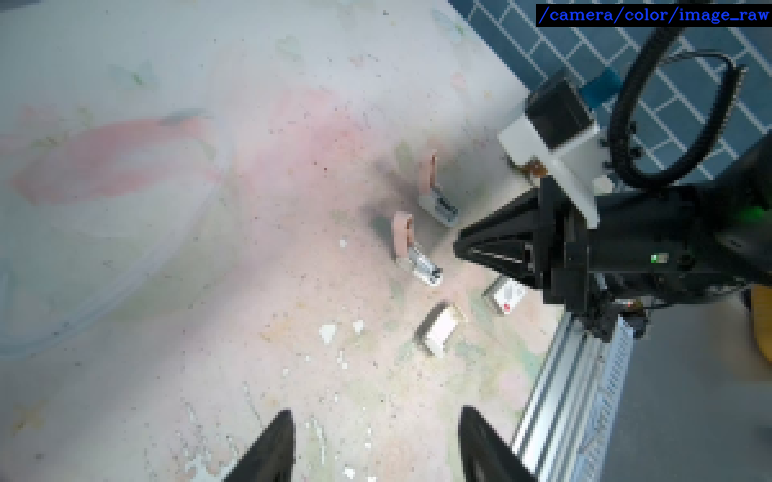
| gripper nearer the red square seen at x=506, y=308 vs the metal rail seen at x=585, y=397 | the red square |
